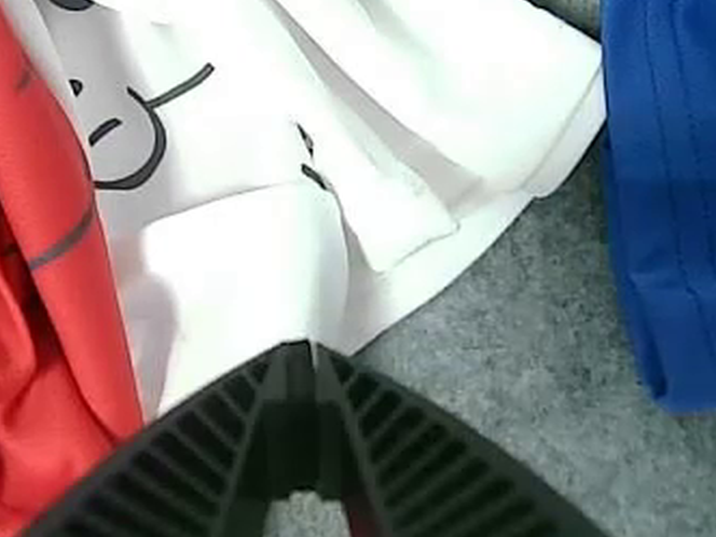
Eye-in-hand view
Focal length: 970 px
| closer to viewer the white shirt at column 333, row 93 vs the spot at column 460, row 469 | the spot at column 460, row 469 |
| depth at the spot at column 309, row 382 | 5 inches |
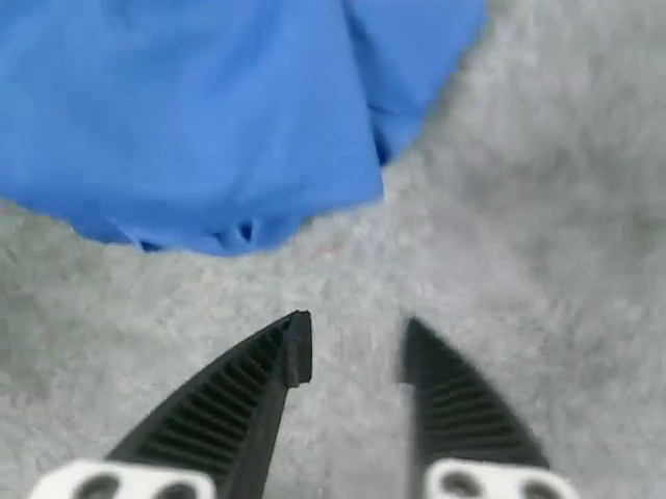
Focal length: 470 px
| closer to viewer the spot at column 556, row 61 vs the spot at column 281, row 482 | the spot at column 556, row 61 |
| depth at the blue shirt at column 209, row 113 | 7 inches |
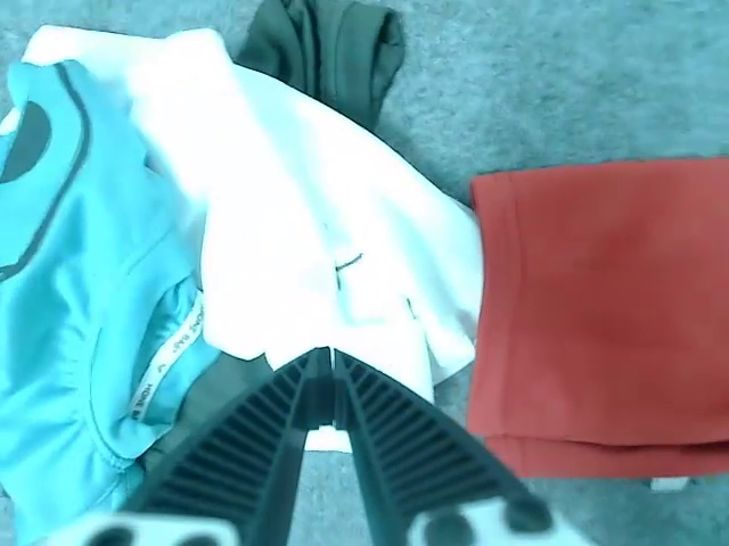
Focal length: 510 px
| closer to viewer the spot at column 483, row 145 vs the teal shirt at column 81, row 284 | the teal shirt at column 81, row 284 |
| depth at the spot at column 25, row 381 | 9 inches |
